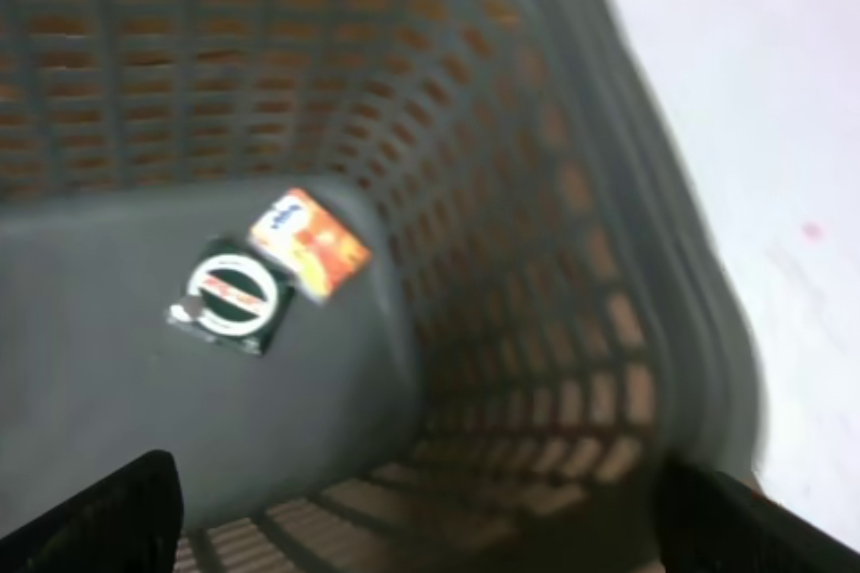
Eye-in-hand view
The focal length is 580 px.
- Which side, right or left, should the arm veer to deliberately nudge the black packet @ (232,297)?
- Left.
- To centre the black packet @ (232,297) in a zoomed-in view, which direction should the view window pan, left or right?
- Left.
